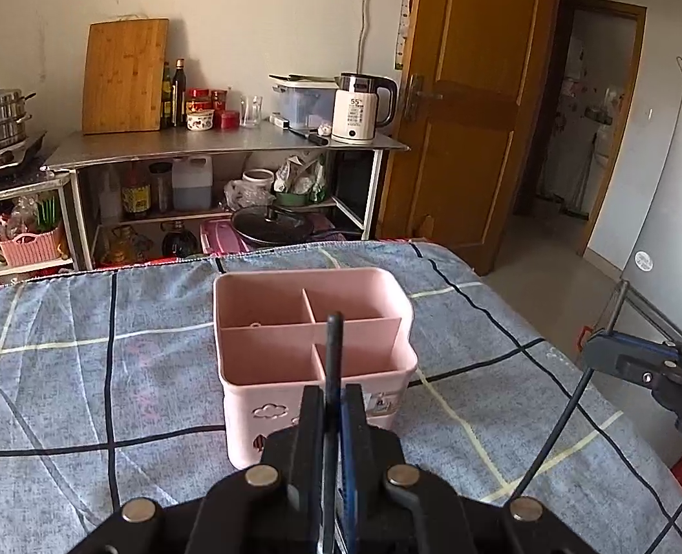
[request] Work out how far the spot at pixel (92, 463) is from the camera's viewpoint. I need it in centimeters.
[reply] 26.8 centimeters
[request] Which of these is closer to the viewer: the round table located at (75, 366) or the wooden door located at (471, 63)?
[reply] the round table
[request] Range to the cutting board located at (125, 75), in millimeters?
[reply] 1142 millimeters
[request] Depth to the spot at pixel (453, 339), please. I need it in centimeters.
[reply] 48.2 centimeters
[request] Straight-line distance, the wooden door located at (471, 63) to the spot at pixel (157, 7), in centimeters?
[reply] 122.7 centimeters
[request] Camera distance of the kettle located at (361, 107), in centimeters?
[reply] 120.4 centimeters
